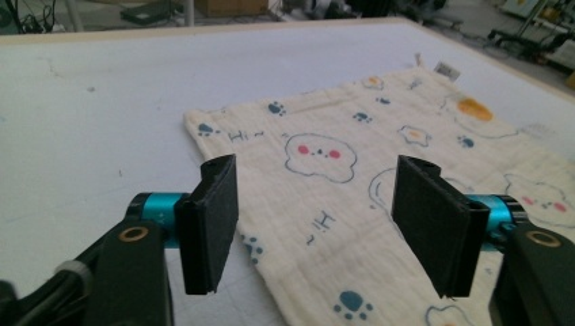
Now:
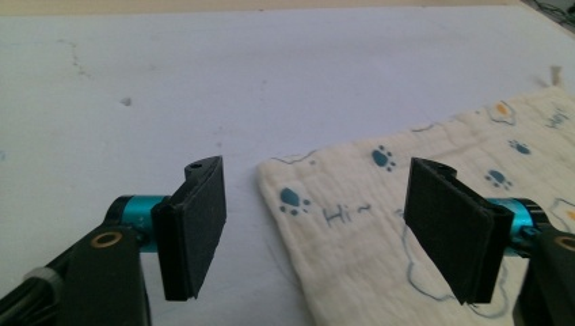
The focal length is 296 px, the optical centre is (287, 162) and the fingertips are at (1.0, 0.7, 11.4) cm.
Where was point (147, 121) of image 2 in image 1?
[106, 99]
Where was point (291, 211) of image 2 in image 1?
[205, 134]
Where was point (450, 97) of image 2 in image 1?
[334, 74]
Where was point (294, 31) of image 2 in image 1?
[219, 44]
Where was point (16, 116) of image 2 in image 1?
[10, 99]
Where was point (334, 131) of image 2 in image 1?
[241, 95]
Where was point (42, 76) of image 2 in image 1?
[27, 78]
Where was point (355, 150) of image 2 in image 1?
[256, 104]
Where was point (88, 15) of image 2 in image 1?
[60, 42]
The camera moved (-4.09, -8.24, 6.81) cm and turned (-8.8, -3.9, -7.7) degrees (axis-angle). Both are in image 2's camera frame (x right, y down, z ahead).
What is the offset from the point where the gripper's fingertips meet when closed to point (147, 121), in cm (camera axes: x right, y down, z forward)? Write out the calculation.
Match in image 1: (106, 99)
Lens distortion: small
Without the rotation = (106, 99) rotated by (8.8, 3.9, 7.7) degrees = (137, 30)
Disparity in y = 30 − 121 = -91 px
Pixels from centre = 30 − 162 = -132 px
Depth = (focal length × move down − pixels from centre × move ahead) / disparity = (296 × (-8.24) − (-132) × 6.81) / (-91) = (-2439.04 − (-898.92)) / (-91) = -1540.12 / (-91) = 16.9 cm
Right of the camera = (x − centre x) × depth / focal length = (147 − 287) × 16.9 / 296 = -8.0 cm
Down from the camera = (y − centre y) × depth / focal length = (121 − 162) × 16.9 / 296 = -2.3 cm
From the fingertips = (right, down, depth) − fingertips = (-8.0, -2.3, 16.9) − (1.0, 0.7, 11.4) = (-9.0, -3.0, 5.5) cm
Between the fingers? no
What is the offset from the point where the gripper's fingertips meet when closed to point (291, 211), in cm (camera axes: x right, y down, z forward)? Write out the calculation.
Match in image 1: (205, 134)
Lens distortion: small
Without the rotation = (205, 134) rotated by (8.8, 3.9, 7.7) degrees = (232, 78)
Disparity in y = 78 − 211 = -133 px
Pixels from centre = 78 − 162 = -84 px
Depth = (focal length × move down − pixels from centre × move ahead) / disparity = (296 × (-8.24) − (-84) × 6.81) / (-133) = (-2439.04 − (-572.04)) / (-133) = -1867 / (-133) = 14.0 cm
Right of the camera = (x − centre x) × depth / focal length = (291 − 287) × 14.0 / 296 = 0.2 cm
Down from the camera = (y − centre y) × depth / focal length = (211 − 162) × 14.0 / 296 = 2.3 cm
From the fingertips = (right, down, depth) − fingertips = (0.2, 2.3, 14.0) − (1.0, 0.7, 11.4) = (-0.8, 1.6, 2.6) cm
Between the fingers? no
